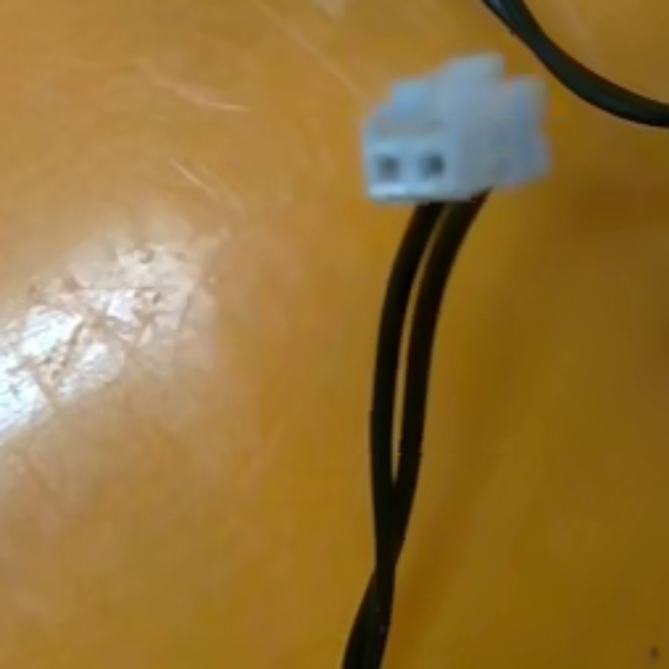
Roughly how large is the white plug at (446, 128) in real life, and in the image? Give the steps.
Real span ≈ 1.6 cm
Opposite edges: (361, 134), (537, 123)
Span in the image = √((537 − 361)² + (134 − 123)²) = 176 px
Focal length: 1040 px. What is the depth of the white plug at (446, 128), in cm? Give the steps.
Distance = focal length × real span ÷ span in the image = 1040 × 1.6 ÷ 176 = 9.5 cm
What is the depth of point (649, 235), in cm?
9.4
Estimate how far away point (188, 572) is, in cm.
10.0
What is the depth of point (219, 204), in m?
0.10
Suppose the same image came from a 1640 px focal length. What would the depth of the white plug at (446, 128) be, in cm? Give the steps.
Distance = focal length × real span ÷ span in the image = 1640 × 1.6 ÷ 176 = 14.9 cm
